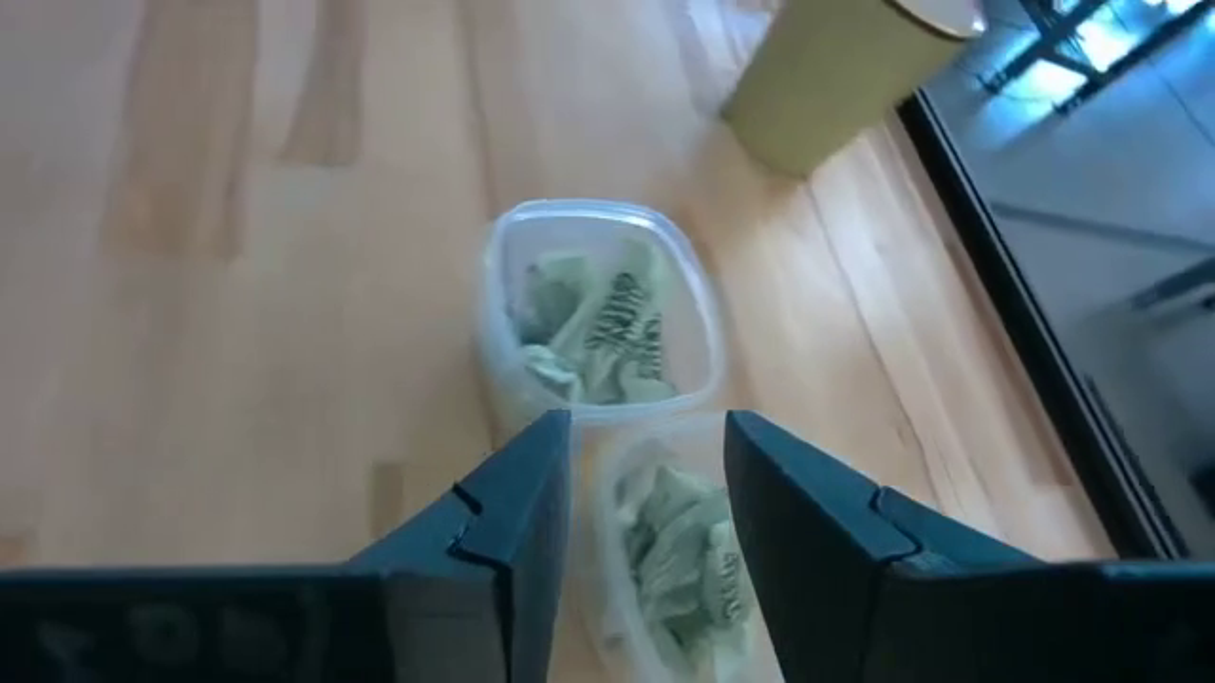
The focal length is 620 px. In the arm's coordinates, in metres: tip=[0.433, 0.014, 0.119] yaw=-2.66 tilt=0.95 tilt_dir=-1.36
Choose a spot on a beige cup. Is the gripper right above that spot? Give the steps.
Beige cup: pixel (849, 54)
Going straight down, the gripper lands at: (503, 573)
Offset right in the image ≈ 0.142 m
Offset up in the image ≈ 0.251 m
Image right, in the arm's axes = (cos(yaw), sin(yaw)) = (cos(-2.66), sin(-2.66)) = (-0.886, -0.463)
Image up, in the arm's axes = (-sin(yaw), cos(yaw)) = (0.463, -0.886)
Move = offset right × image right + offset up × image up = 0.142 × (-0.886, -0.463) + 0.251 × (0.463, -0.886) = (-0.010, -0.288) m
Goal = tip + move = (0.433, 0.014) + (-0.010, -0.288) = (0.423, -0.274) m
Distance to move = √((-0.010)² + (-0.288)²) = 0.288 m
Lined up (within 0.02 m)? 0.288 ≥ 0.02, so no
